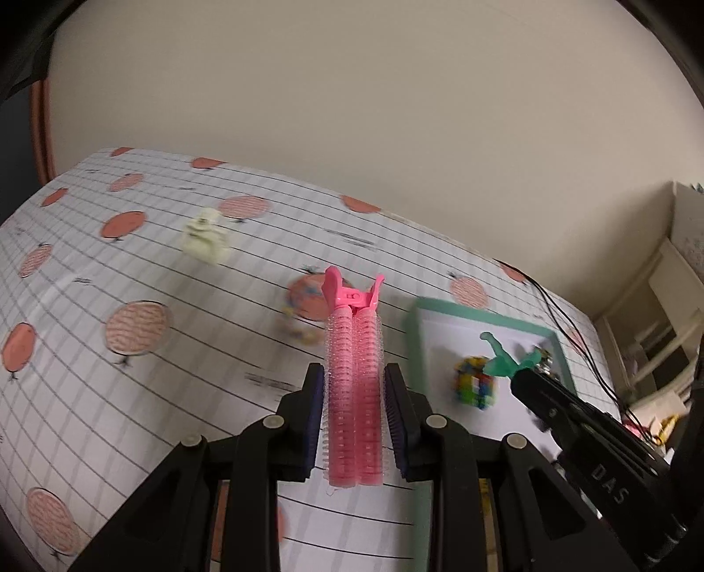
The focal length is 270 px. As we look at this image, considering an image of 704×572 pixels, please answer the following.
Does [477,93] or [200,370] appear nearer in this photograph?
[200,370]

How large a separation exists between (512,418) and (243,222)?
1.257 ft

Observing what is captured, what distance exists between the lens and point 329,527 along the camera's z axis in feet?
0.446

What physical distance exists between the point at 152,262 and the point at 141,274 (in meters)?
0.020

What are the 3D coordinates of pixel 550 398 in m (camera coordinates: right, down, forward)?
(0.106, 0.051, 0.108)

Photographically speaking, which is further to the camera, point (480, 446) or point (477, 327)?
point (477, 327)

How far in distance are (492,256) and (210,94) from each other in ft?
2.098

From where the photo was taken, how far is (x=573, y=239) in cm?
38.9

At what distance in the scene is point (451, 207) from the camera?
426 millimetres

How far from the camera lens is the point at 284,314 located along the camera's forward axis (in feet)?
0.791

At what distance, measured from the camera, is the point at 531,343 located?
0.305m

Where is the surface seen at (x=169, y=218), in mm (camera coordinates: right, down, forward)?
(-237, -111, 283)

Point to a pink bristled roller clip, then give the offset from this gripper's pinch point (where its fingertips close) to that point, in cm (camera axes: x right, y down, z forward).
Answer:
[354, 379], offset (0.2, -0.2, -1.7)

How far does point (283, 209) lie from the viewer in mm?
348

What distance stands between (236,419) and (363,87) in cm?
46.1

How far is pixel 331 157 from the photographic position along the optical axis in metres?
0.405

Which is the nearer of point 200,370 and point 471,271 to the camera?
point 200,370

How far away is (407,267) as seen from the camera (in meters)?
0.336
